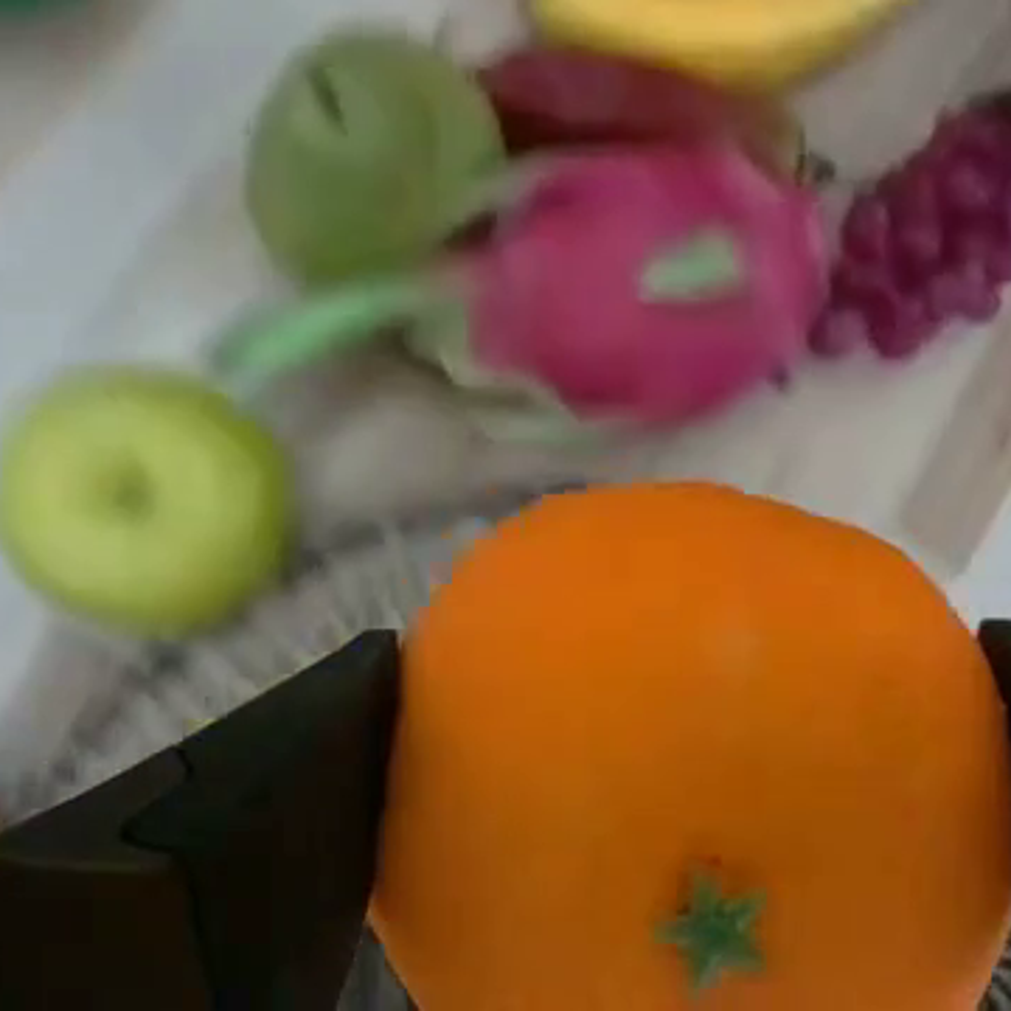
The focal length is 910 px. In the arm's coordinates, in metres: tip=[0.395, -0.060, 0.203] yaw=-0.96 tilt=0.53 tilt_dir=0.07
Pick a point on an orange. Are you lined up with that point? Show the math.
Orange: pixel (703, 829)
Going straight down, the gripper lands at: (679, 673)
Offset right in the picture ≈ -0.008 m (as if seen from straight overhead; perspective puts the point's pixel right of the landing spot)
Offset up in the picture ≈ -0.011 m
Picture right, in the arm's axes = (cos(yaw), sin(yaw)) = (cos(-0.96), sin(-0.96)) = (0.574, -0.819)
Picture up, in the arm's axes = (-sin(yaw), cos(yaw)) = (0.819, 0.574)
Move = offset right * picture right + offset up * picture up = -0.008 * (0.574, -0.819) + (-0.011) * (0.819, 0.574) = (-0.014, 0.000) m
New position = tip + move = (0.395, -0.060) + (-0.014, 0.000) = (0.381, -0.060) m
Length of the move = sqrt((-0.014)^2 + 0.000^2) = 0.014 m
Lined up (within 0.02 m)? 0.014 < 0.02, so yes
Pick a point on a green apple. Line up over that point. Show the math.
Green apple: pixel (141, 515)
Going straight down, the gripper lands at: (679, 673)
Offset right in the picture ≈ -0.086 m
Offset up in the picture ≈ 0.030 m
Picture right, in the arm's axes = (cos(yaw), sin(yaw)) = (cos(-0.96), sin(-0.96)) = (0.574, -0.819)
Picture up, in the arm's axes = (-sin(yaw), cos(yaw)) = (0.819, 0.574)
Move = offset right * picture right + offset up * picture up = -0.086 * (0.574, -0.819) + 0.030 * (0.819, 0.574) = (-0.025, 0.088) m
New position = tip + move = (0.395, -0.060) + (-0.025, 0.088) = (0.370, 0.028) m
Length of the move = sqrt((-0.025)^2 + 0.088^2) = 0.091 m
Already lined up (within 0.02 m)? 0.091 >= 0.02, so no
